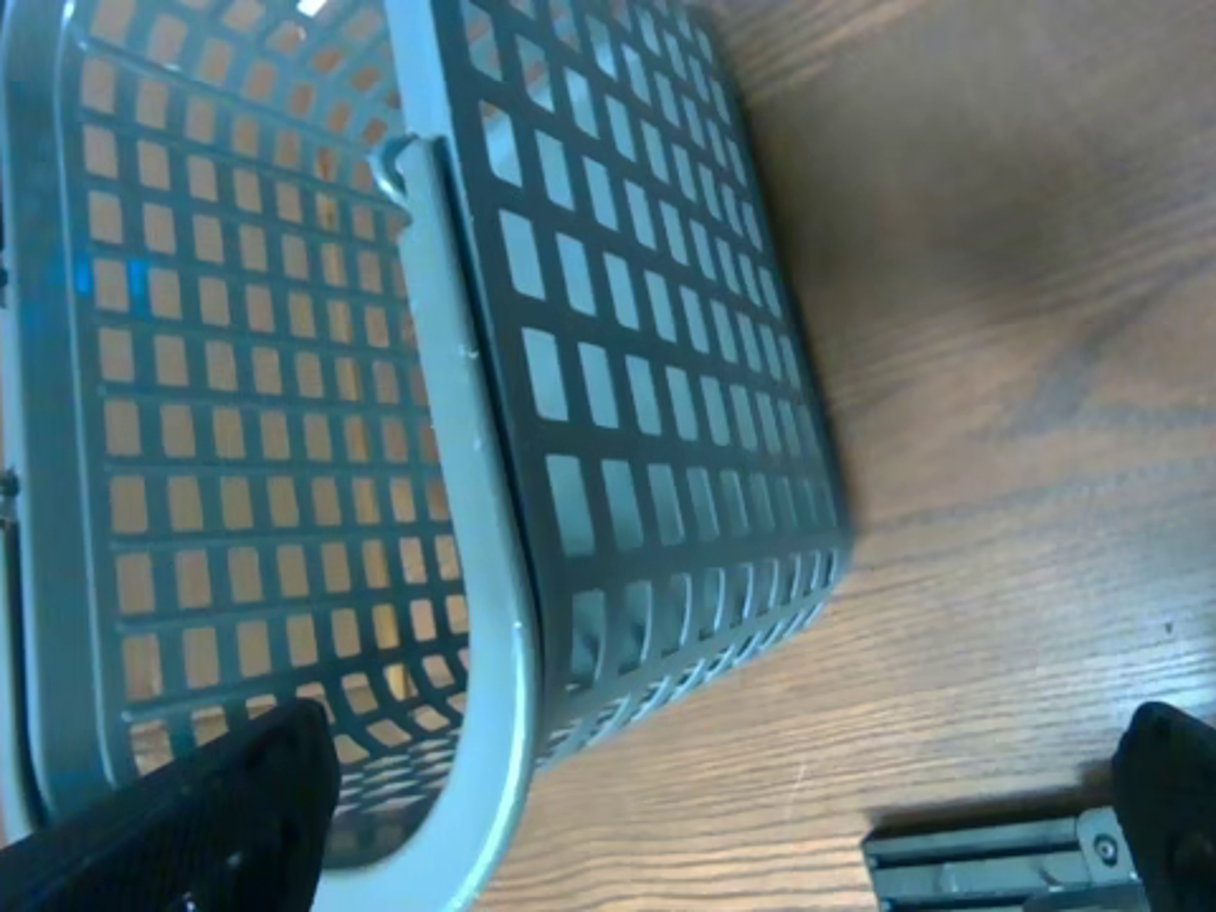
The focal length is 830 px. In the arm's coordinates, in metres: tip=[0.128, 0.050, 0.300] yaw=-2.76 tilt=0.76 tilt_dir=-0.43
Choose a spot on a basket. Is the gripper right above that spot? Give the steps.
Basket: at (421, 480)
Where the gripper would land: (1107, 580)
Error right in the picture ≈ -0.315 m
Error up in the picture ≈ 0.042 m
Picture right, in the arm's axes = (cos(yaw), sin(yaw)) = (cos(-2.76), sin(-2.76)) = (-0.928, -0.372)
Picture up, in the arm's axes = (-sin(yaw), cos(yaw)) = (0.372, -0.928)
Move = error right × picture right + error up × picture up = -0.315 × (-0.928, -0.372) + 0.042 × (0.372, -0.928) = (0.308, 0.078) m
Target = tip + move = (0.128, 0.050) + (0.308, 0.078) = (0.436, 0.128) m
Length of the move = √(0.308² + 0.078²) = 0.318 m
Lined up (within 0.02 m)? 0.318 ≥ 0.02, so no
